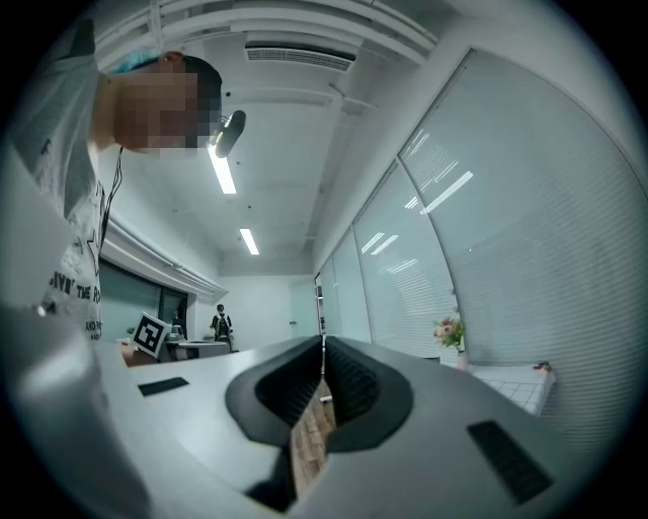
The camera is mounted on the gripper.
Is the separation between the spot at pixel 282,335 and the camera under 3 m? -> no
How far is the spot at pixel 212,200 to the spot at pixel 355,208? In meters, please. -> approximately 2.93 m
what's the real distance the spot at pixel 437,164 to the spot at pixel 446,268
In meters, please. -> approximately 0.71 m
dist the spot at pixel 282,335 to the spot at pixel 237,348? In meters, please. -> approximately 1.44 m
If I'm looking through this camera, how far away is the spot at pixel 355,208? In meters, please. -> approximately 2.03 m
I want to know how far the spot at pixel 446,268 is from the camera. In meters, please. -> approximately 0.80 m
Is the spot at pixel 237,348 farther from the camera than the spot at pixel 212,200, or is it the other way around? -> the spot at pixel 237,348
